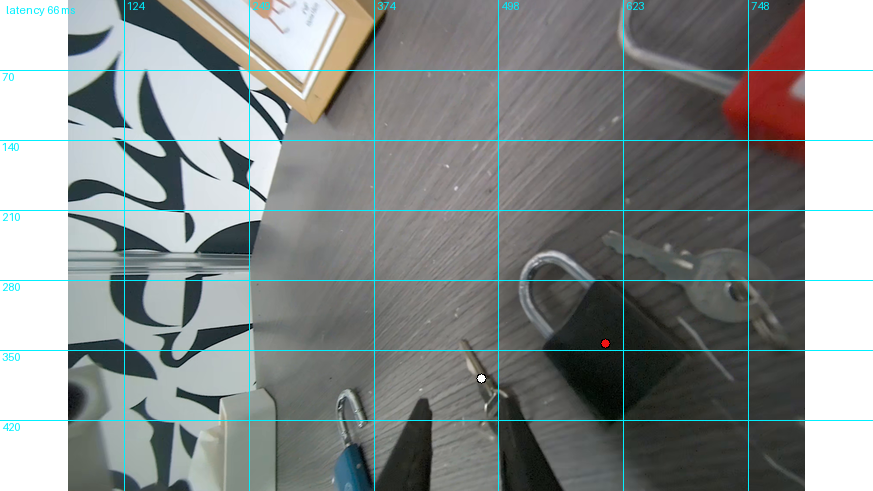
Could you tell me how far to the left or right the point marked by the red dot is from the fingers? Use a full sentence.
Relative to the jaws, the side-to-side position of the point marked by the red dot is 0.04 m right.
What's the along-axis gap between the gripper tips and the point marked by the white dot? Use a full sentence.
Looking down the gripper's axis, the fingertips are behind the point marked by the white dot by 0.03 m.
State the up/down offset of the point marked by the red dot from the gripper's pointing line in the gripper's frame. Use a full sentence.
The TCP, moving up or down in the tool frame to center on the point marked by the red dot, needs to go 0.03 m up.
